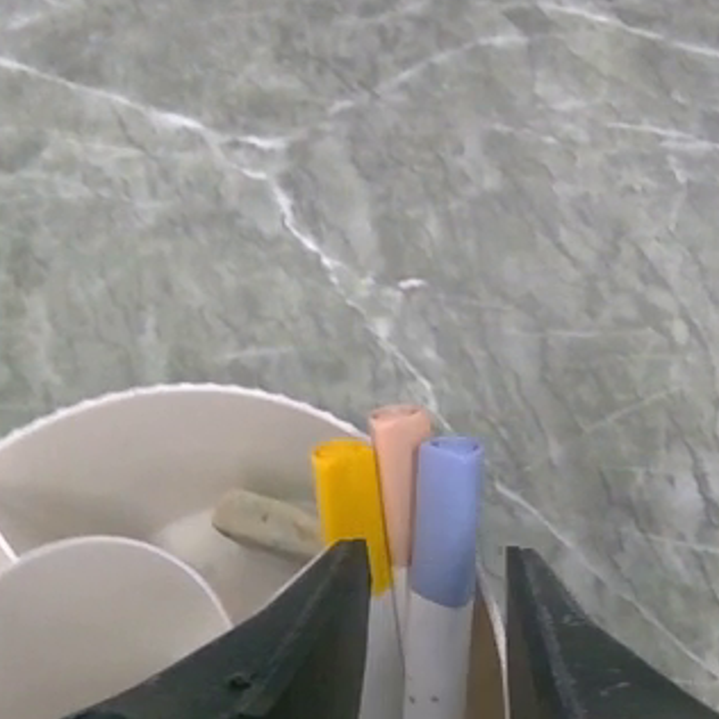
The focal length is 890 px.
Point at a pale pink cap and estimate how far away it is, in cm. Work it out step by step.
Location: (397, 426)
Edge pixels: (400, 406), (400, 567)
Size in the image = 567 - 406 = 161 px
Actual size ~ 3.0 cm
Distance from the camera = focal length * actual size / size in the image = 890 * 3.0 / 161 = 16.6 cm
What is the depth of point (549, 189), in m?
0.328
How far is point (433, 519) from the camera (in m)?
0.160
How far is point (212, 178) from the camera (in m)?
0.346
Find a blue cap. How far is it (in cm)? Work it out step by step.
Location: (447, 465)
Edge pixels: (442, 603), (451, 438)
Size in the image = sqrt((451 - 442)**2 + (603 - 438)**2) = 165 px
Actual size ~ 3.0 cm
Distance from the camera = focal length * actual size / size in the image = 890 * 3.0 / 165 = 16.2 cm
